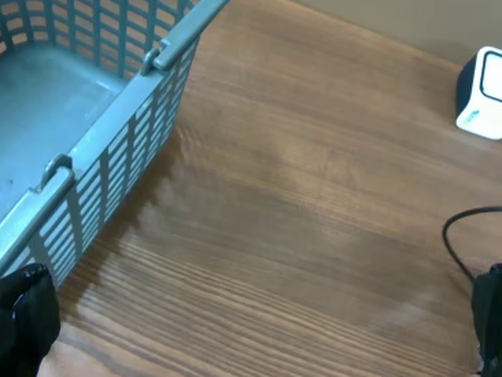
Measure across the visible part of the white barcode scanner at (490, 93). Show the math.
Real size ≈ 14.4 cm
Edge pixels: (486, 137), (495, 48)
Size in pixels = sqrt((495 - 486)^2 + (137 - 48)^2) = 89 px
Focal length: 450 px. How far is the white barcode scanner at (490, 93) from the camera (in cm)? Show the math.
Depth = focal length * real size / size in pixels = 450 * 14.4 / 89 = 72.8 cm
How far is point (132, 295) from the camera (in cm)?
47.3
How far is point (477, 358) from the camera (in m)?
0.523
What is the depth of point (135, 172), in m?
0.447
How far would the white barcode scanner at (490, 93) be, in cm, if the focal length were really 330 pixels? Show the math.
Depth = focal length * real size / size in pixels = 330 * 14.4 / 89 = 53.4 cm
